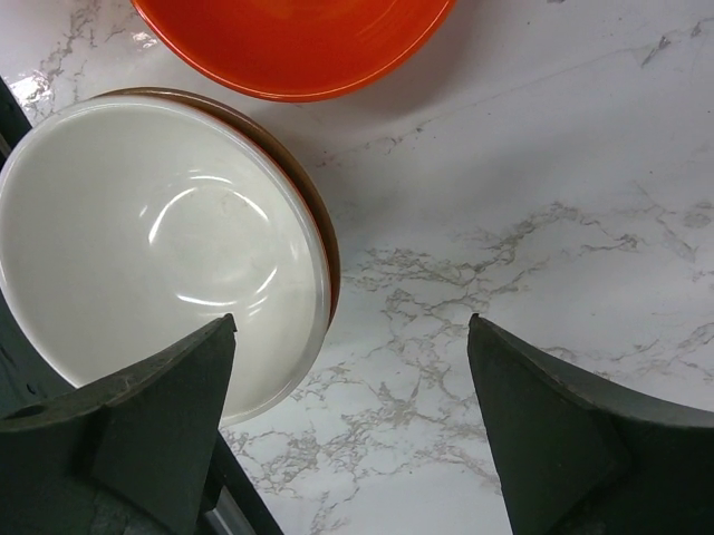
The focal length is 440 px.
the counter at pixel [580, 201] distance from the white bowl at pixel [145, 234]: 20 cm
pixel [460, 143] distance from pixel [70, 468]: 18 cm
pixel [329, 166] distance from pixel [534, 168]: 9 cm
